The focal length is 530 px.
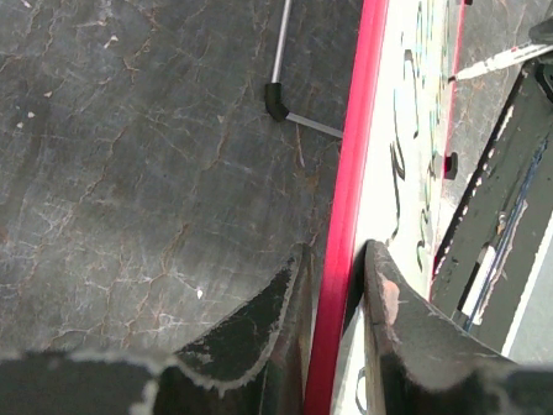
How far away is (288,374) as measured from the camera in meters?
0.081

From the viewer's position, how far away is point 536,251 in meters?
0.508

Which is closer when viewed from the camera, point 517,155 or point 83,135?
point 83,135

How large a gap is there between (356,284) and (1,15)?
24.1cm

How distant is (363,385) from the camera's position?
0.142 meters

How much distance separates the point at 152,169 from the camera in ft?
1.022

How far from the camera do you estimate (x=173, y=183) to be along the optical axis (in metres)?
0.318

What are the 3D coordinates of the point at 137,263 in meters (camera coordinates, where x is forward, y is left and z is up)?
(0.307, 0.075, -0.031)

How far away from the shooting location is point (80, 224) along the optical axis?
29.2 centimetres

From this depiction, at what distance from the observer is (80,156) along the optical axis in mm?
292

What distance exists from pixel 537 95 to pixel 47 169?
459mm

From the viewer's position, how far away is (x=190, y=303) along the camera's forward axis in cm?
32.3

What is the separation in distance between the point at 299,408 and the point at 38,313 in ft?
0.718

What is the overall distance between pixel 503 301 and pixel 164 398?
0.494m

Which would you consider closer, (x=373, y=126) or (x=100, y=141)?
(x=373, y=126)

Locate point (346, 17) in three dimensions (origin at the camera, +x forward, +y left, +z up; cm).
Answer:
(38.6, -5.2, 14.0)

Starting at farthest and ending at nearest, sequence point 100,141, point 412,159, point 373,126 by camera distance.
point 100,141 > point 412,159 > point 373,126

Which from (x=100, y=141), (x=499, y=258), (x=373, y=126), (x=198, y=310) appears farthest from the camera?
(x=499, y=258)

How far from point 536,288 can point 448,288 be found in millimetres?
132

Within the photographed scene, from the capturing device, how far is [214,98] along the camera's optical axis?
0.331 meters

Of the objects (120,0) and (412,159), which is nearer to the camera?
(412,159)

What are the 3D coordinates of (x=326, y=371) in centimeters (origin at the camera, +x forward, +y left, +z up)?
(11.5, -1.1, -3.5)

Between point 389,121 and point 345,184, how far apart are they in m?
0.032
